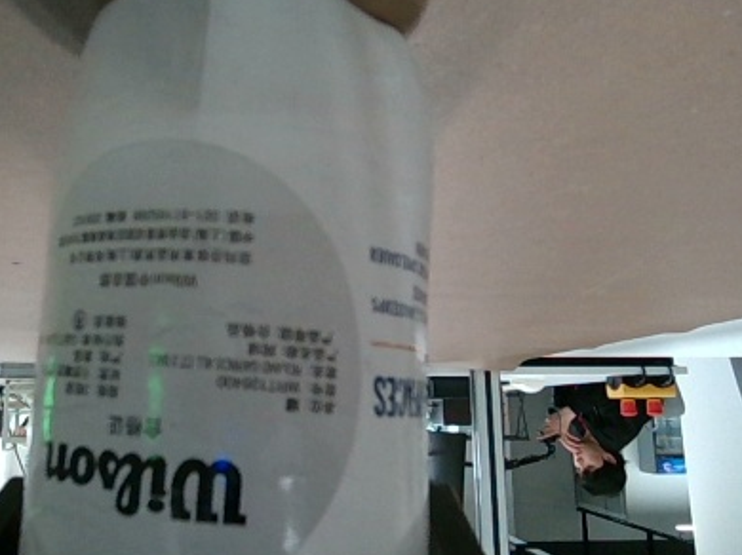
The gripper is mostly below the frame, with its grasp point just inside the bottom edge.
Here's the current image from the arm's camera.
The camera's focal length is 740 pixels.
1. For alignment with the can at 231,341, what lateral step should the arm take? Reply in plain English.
Looks like 0.4 cm to the right.
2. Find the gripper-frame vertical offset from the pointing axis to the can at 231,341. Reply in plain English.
Should be 5.4 cm up.
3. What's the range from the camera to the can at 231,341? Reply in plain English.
11.1 cm, roughly.
